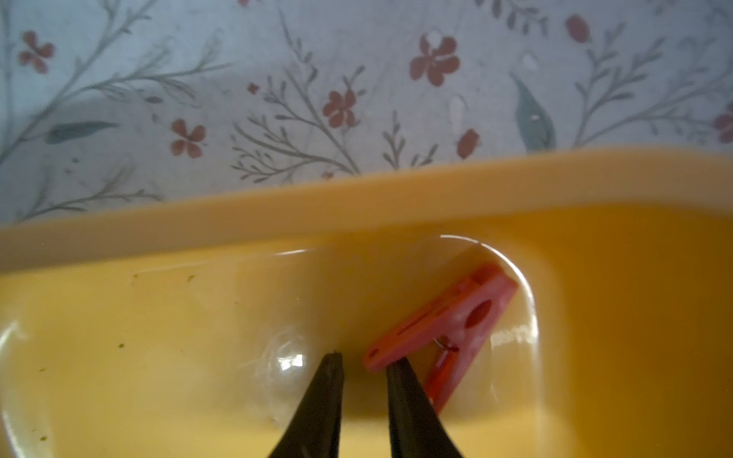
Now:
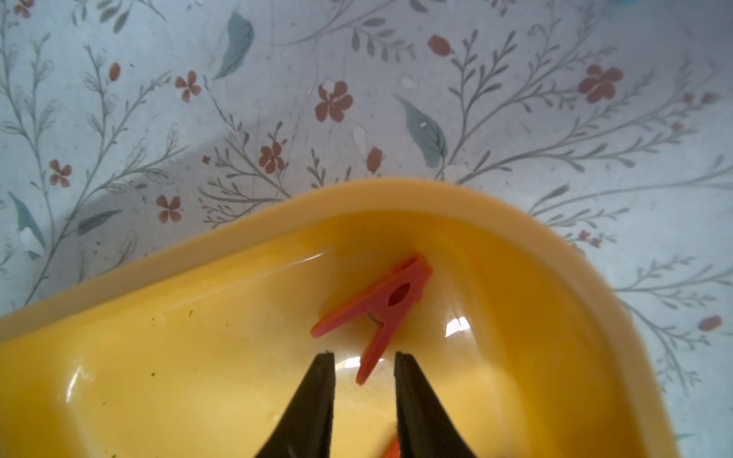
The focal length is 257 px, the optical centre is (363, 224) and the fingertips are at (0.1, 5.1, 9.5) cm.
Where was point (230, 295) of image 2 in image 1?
[249, 267]
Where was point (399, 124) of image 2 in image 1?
[507, 109]
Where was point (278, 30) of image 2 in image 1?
out of view
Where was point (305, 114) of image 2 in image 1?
[397, 66]
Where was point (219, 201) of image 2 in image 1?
[259, 146]
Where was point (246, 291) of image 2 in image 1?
[271, 267]
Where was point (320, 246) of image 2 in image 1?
[380, 234]
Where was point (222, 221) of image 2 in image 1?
[257, 173]
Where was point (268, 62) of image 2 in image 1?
out of view
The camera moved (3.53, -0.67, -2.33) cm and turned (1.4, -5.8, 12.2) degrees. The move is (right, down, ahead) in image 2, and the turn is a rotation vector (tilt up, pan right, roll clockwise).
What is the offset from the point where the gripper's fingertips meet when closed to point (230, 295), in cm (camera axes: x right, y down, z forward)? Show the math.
In image 1: (249, 267)
Lens distortion: small
Without the rotation = (249, 267) rotated by (-1.4, 5.8, -12.2) degrees = (290, 292)
Parallax in x = 290 - 230 = 60 px
Pixels from centre = 290 - 363 = -73 px
Depth = (focal length * move right - pixels from centre * move ahead) / parallax = (257 * 3.53 - (-73) * (-2.33)) / 60 = (907.21 - 170.09) / 60 = 737.12 / 60 = 12.3 cm
Right of the camera ≈ -6.4 cm
Down from the camera ≈ 3.2 cm
From the fingertips = (right, down, depth) - fingertips = (-6.4, 3.2, 12.3) - (0.1, 5.1, 9.5) = (-6.5, -1.9, 2.8) cm
Would the fingertips close on that exact spot? no
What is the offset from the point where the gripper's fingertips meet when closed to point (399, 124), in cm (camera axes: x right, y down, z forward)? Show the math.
In image 1: (507, 109)
Lens distortion: small
Without the rotation = (507, 109) rotated by (-1.4, 5.8, -12.2) degrees = (512, 78)
Parallax in x = 512 - 399 = 113 px
Pixels from centre = 512 - 363 = 149 px
Depth = (focal length * move right - pixels from centre * move ahead) / parallax = (257 * 3.53 - 149 * (-2.33)) / 113 = (907.21 - (-347.17)) / 113 = 1254.38 / 113 = 11.1 cm
Right of the camera ≈ 1.6 cm
Down from the camera ≈ -4.0 cm
From the fingertips = (right, down, depth) - fingertips = (1.6, -4.0, 11.1) - (0.1, 5.1, 9.5) = (1.5, -9.1, 1.6) cm
Would the fingertips close on that exact spot? no
